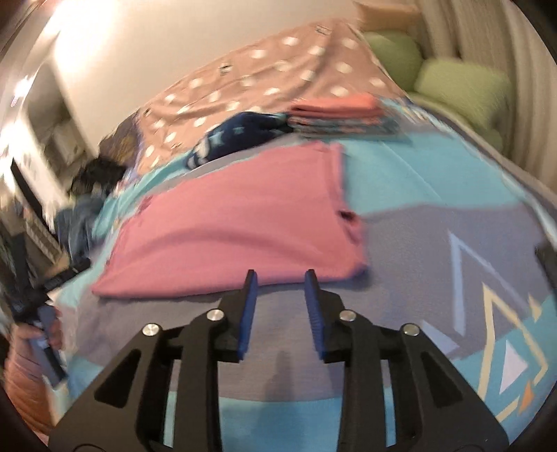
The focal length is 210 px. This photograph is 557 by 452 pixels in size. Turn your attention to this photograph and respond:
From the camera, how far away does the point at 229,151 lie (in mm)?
517

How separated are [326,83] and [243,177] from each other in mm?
798

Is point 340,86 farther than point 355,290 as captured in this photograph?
Yes

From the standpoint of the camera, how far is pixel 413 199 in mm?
212

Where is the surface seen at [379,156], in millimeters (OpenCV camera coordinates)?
(158, -100, 300)

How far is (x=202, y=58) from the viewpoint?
3.191 feet

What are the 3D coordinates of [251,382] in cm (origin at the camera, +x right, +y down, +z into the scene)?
(-1.9, 11.3, 11.7)

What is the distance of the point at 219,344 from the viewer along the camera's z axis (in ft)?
0.211

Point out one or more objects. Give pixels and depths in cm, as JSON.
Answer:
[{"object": "pink cloth", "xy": [237, 223], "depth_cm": 25.7}, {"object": "dotted pink blanket", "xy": [265, 80], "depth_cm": 92.7}, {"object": "navy star-patterned garment", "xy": [237, 136], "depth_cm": 47.5}]

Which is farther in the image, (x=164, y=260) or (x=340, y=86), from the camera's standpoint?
(x=340, y=86)

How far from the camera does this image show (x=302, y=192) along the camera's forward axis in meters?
0.260

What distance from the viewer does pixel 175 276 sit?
0.217 m

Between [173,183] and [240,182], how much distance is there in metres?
0.258

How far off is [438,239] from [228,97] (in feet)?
3.692

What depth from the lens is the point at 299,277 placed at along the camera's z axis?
0.173 m

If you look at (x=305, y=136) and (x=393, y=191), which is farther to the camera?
(x=305, y=136)

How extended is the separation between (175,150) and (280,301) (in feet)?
3.066

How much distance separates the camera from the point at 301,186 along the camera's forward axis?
0.271 m
